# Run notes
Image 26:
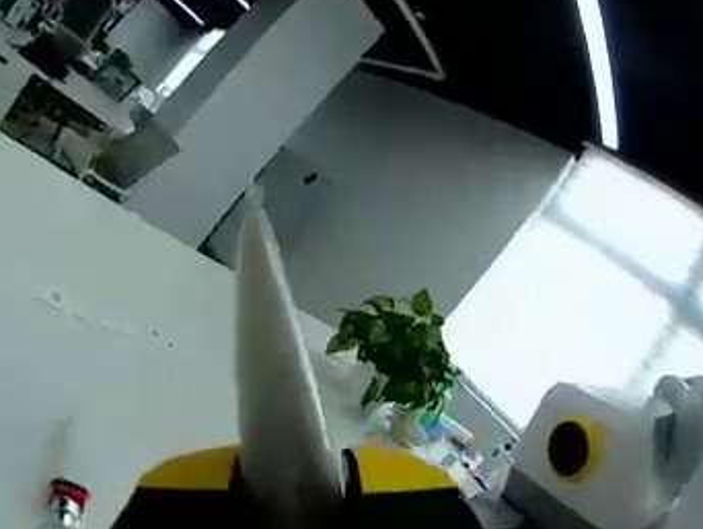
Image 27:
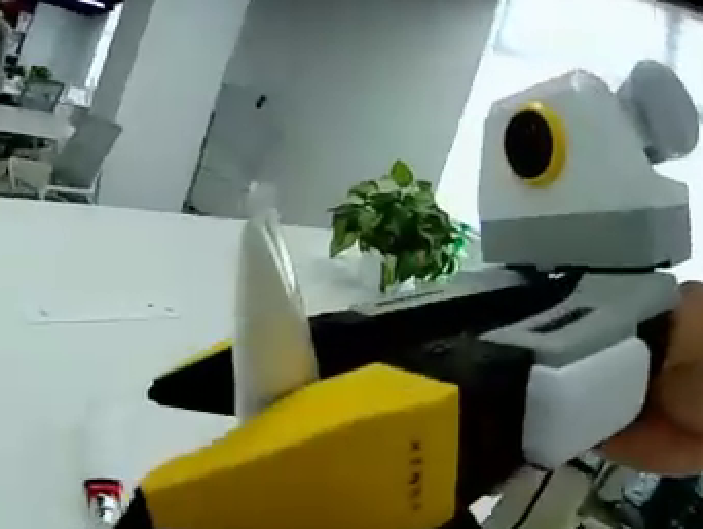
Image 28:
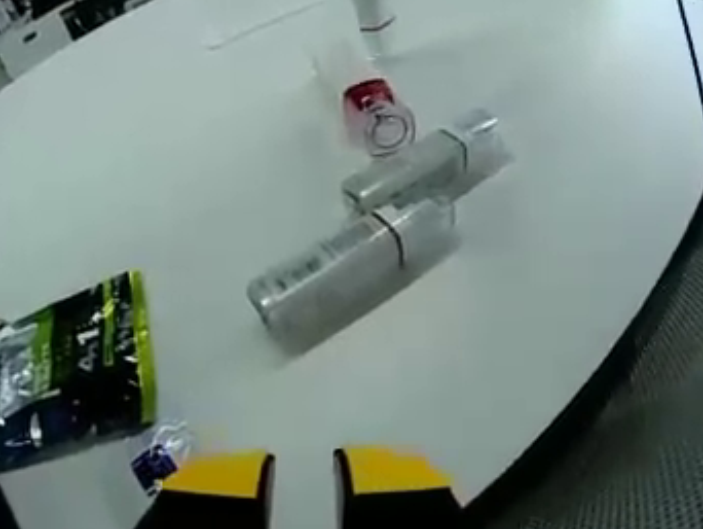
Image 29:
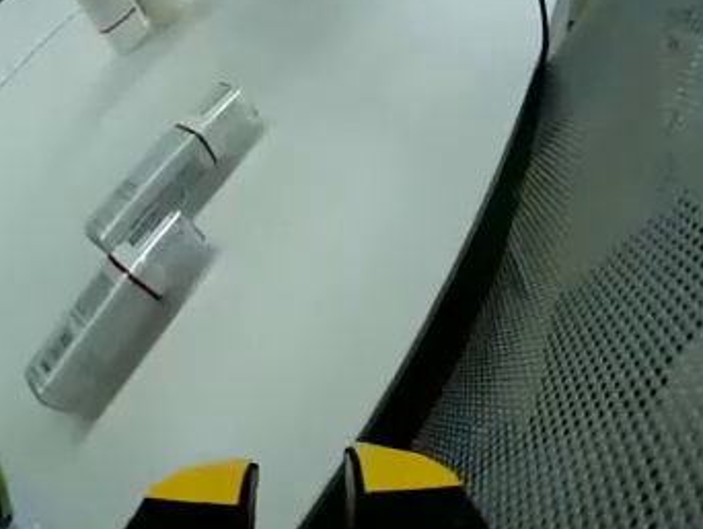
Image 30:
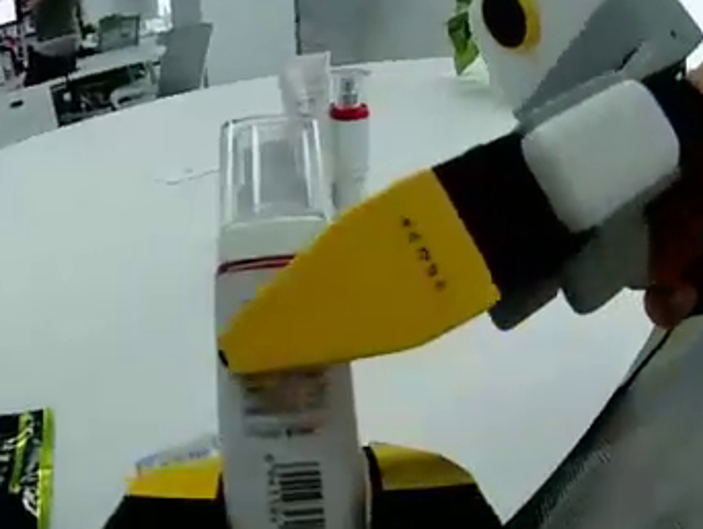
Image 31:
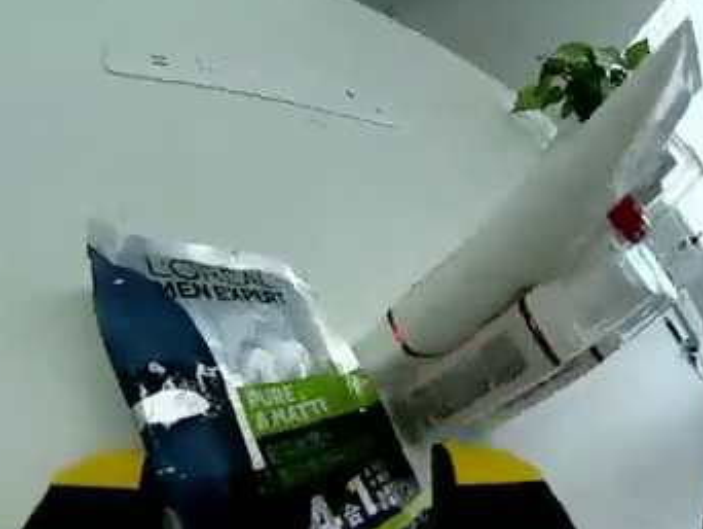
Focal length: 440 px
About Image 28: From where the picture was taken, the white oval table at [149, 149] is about 1.2 feet away.
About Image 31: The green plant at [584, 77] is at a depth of 2.4 feet.
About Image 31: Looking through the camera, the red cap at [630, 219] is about 0.5 feet away.
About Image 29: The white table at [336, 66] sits 0.9 feet from the camera.
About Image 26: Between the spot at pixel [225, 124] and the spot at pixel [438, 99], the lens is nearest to the spot at pixel [225, 124].
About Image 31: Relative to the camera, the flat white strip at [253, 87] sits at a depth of 1.0 feet.
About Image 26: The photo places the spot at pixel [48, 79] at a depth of 5.5 feet.
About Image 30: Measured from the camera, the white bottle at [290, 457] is 0.3 feet away.
